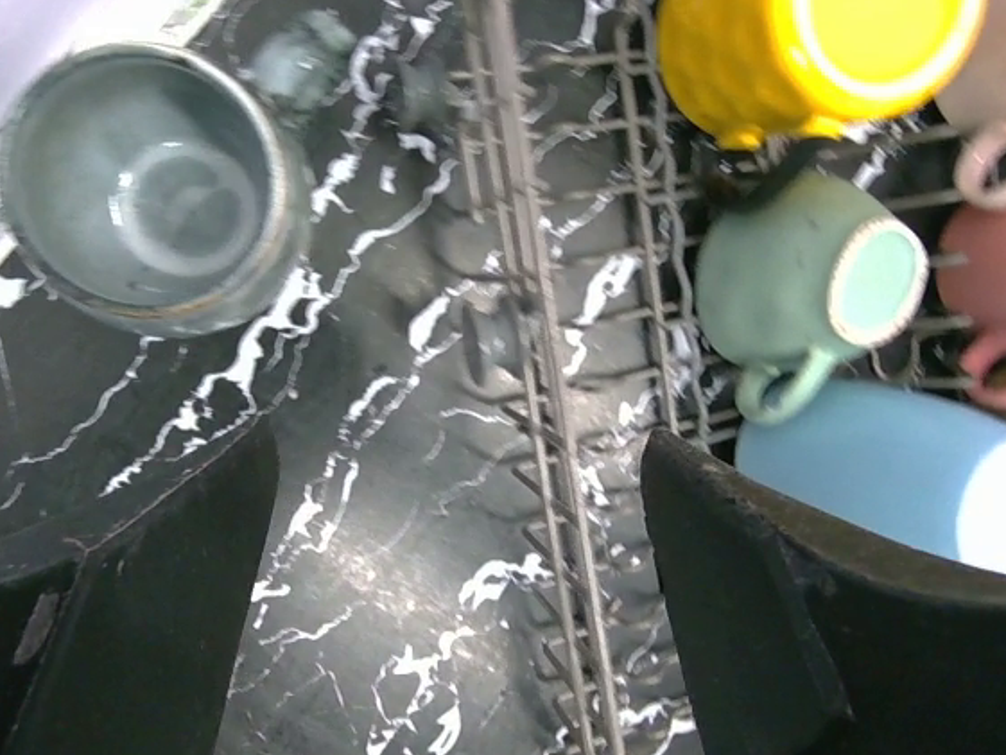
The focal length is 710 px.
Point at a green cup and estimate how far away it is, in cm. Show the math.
Pixel: (813, 277)
Opposite edges: (716, 347), (889, 213)
Size in the image = √((889 - 716)² + (347 - 213)²) = 219 px
Physical size ≈ 8.8 cm
Depth = focal length × physical size / size in the image = 710 × 8.8 / 219 = 28.5 cm
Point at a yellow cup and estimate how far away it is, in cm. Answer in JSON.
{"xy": [806, 22], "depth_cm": 23.2}
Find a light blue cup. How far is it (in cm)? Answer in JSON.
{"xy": [917, 468], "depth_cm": 25.5}
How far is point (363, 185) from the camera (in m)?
0.30
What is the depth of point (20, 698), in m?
0.07
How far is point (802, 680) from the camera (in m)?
0.08
